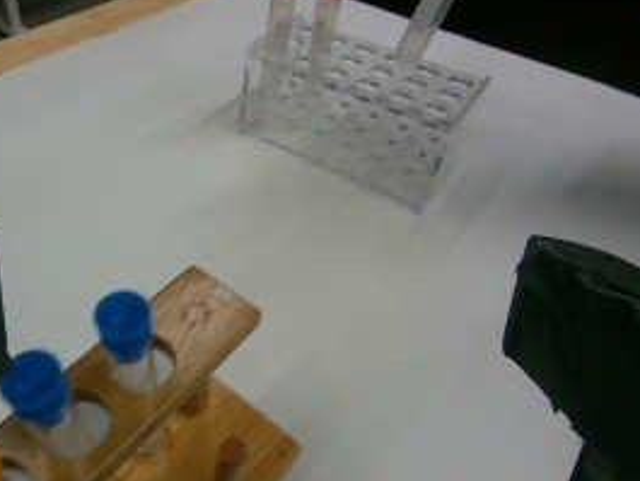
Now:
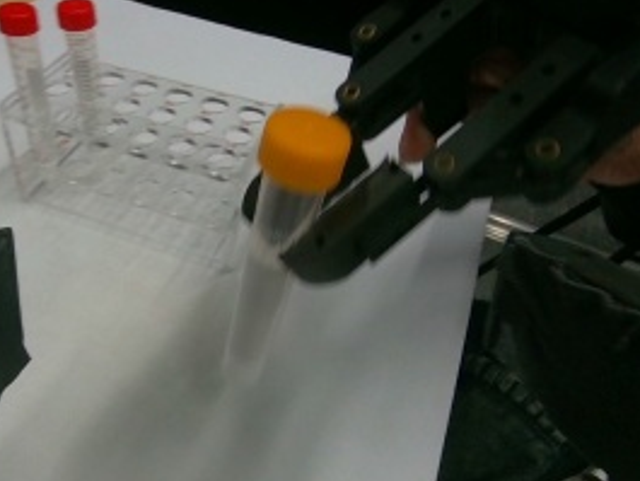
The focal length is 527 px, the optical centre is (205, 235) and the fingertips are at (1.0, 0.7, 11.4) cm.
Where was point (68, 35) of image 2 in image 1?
out of view
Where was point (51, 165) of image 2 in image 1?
[272, 104]
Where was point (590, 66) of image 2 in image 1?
out of view
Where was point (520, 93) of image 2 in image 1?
out of view
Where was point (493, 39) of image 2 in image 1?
out of view
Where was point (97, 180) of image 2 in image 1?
[313, 119]
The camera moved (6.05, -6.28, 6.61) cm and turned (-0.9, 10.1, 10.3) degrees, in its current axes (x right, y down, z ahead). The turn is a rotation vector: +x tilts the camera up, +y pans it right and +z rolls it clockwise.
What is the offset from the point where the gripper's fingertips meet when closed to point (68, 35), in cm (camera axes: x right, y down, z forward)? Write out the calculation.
In image 1: out of view, so can't triangulate
Depth by eye ~ 28.6 cm
Right of the camera = (x - centre x) * depth / focal length = (68 - 205) * 28.6 / 527 = -7.4 cm
Down from the camera = (y - centre y) * depth / focal length = (35 - 235) * 28.6 / 527 = -10.9 cm
Offset = (right, down, depth) - fingertips = (-7.4, -10.9, 28.6) - (1.0, 0.7, 11.4) = (-8.4, -11.6, 17.2) cm
If I closed now, would that point be between the fingertips? no
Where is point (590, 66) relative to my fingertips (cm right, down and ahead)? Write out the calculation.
In image 1: out of view, so can't triangulate
Depth by eye ~ 12.5 cm
Right of the camera ~ 9.3 cm
Down from the camera ~ -4.1 cm
Offset = (right, down, depth) - fingertips = (9.3, -4.1, 12.5) - (1.0, 0.7, 11.4) = (8.3, -4.8, 1.1) cm
If I closed now, would that point be between the fingertips? no
